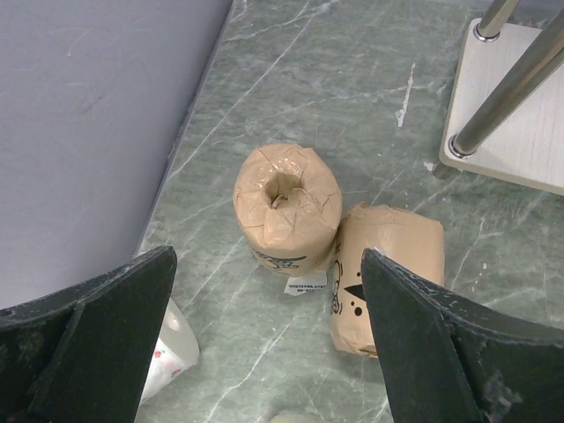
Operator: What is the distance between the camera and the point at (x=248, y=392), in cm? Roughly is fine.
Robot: Around 37 cm.
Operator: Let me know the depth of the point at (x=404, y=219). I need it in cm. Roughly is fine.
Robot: Its depth is about 32 cm.
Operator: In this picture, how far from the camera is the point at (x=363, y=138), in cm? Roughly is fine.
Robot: Somewhere near 45 cm.
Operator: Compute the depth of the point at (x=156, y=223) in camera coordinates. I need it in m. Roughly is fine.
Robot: That's 0.43 m.
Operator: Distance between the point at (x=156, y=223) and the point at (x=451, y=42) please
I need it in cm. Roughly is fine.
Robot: roughly 48 cm
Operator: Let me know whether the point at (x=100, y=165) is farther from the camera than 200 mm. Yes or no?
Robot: yes
